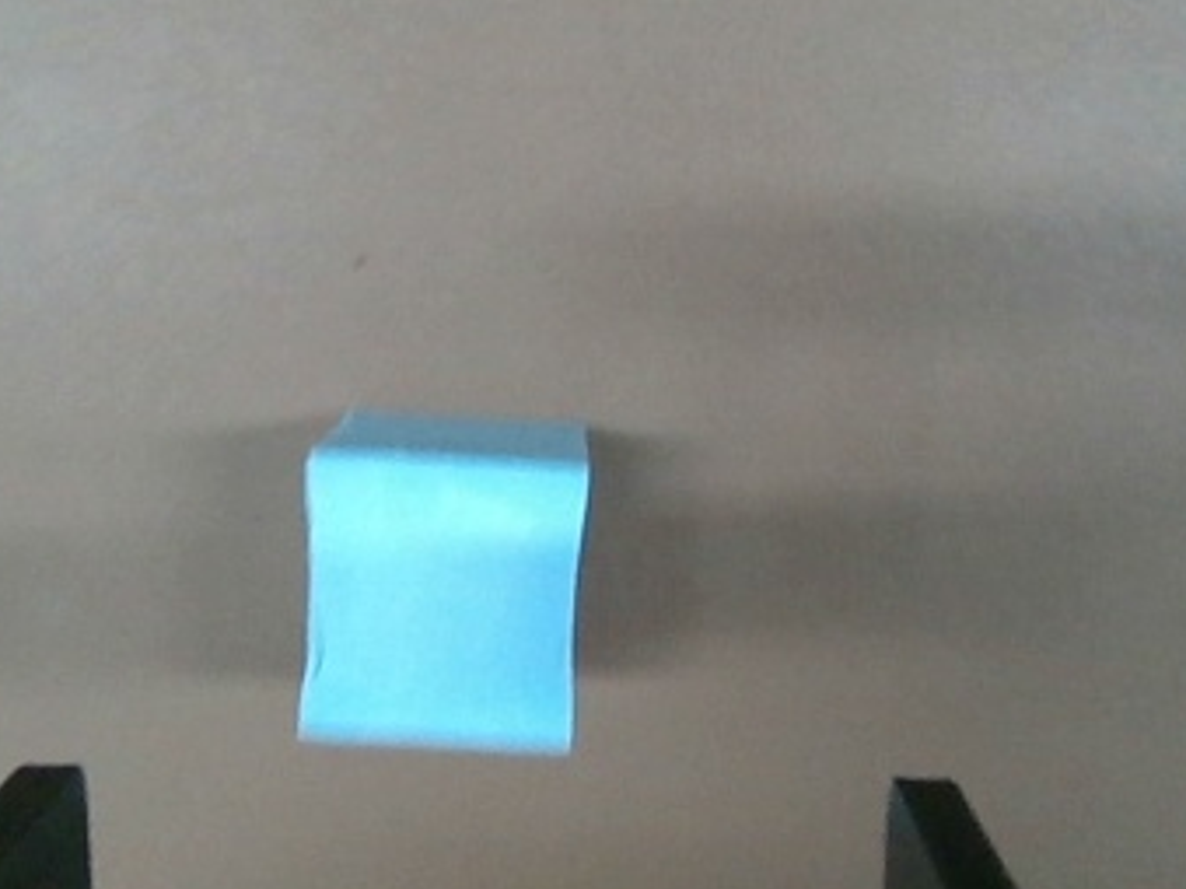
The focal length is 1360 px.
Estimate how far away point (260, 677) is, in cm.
33.9
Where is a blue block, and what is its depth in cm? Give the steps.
Position in the image: (449, 586)
Edge pixels: (305, 576), (577, 591)
Size in pixels = √((577 - 305)² + (591 - 576)²) = 272 px
Physical size ≈ 5.5 cm
Depth = focal length · physical size / size in pixels = 1360 · 5.5 / 272 = 27.5 cm
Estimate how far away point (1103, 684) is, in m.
0.348
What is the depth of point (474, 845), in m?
0.345
